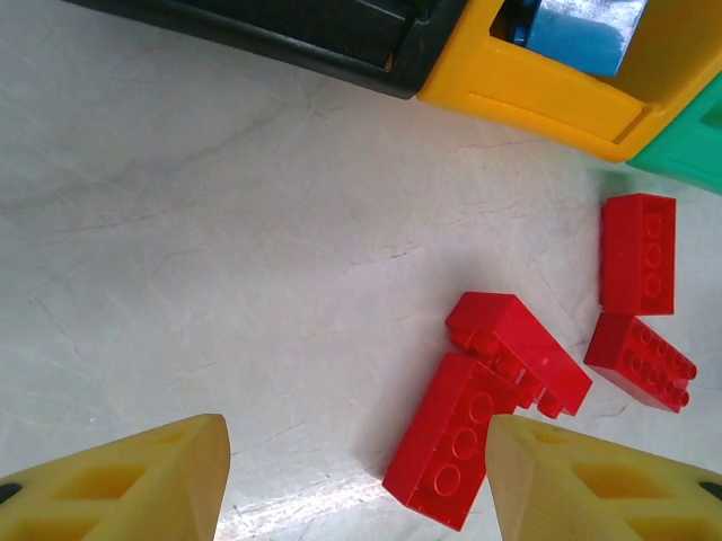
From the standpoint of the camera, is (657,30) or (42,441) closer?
(42,441)

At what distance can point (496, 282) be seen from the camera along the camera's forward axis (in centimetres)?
21.6

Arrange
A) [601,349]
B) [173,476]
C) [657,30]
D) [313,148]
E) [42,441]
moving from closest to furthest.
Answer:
[173,476], [42,441], [313,148], [657,30], [601,349]

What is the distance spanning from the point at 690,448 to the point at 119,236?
35.2 cm

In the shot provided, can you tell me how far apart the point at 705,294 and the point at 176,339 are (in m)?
0.328

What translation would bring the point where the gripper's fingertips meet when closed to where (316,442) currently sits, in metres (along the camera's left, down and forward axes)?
(0.016, 0.033, 0.083)

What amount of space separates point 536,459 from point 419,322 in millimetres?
127

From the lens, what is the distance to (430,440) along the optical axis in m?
0.177

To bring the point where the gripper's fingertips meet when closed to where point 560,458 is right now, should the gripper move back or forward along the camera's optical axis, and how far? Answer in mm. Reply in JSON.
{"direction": "back", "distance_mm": 23}

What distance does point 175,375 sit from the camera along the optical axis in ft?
0.505

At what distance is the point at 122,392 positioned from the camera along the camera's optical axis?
147 millimetres

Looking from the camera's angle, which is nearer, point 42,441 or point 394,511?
point 42,441

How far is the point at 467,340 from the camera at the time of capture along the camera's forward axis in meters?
0.189

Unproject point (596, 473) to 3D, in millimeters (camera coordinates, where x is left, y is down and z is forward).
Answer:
(-39, 32, 70)

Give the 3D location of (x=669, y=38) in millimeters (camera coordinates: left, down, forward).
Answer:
(-137, -101, 191)

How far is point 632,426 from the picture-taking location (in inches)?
10.23

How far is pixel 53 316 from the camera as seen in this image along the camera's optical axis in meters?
0.139

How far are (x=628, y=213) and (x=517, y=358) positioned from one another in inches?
4.57

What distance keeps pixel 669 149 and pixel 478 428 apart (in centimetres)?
16.1

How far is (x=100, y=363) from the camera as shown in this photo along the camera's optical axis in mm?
144

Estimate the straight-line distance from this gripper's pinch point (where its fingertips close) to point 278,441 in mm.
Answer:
88

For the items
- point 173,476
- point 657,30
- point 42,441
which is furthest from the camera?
point 657,30

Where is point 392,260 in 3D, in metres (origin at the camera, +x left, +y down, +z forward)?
(-0.016, -0.005, 0.191)

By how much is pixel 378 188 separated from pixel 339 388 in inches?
3.34

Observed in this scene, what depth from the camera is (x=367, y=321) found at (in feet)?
0.609

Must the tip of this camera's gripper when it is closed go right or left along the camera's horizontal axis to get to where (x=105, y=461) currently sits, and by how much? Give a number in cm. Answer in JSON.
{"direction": "left", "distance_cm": 4.1}
